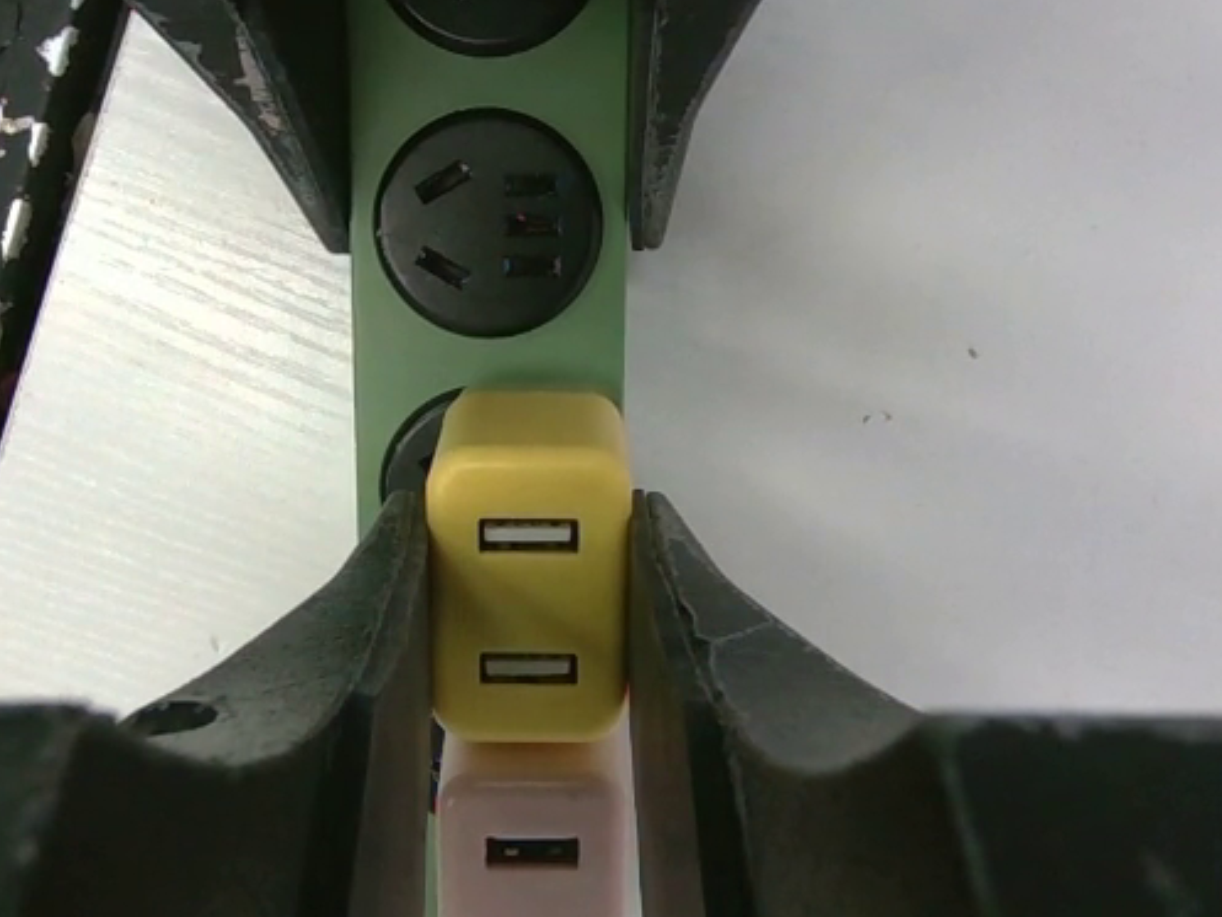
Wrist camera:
Operator: Which is farther from the spot the photo was taken from, the yellow plug or the green power strip?
Robot: The green power strip.
Operator: The socket near (488, 197) — how wide is it in reality (cm)?
Robot: 3.5 centimetres.
Operator: What is the distance between the camera and the socket near (488, 197) (cm)?
Robot: 16.7 centimetres.
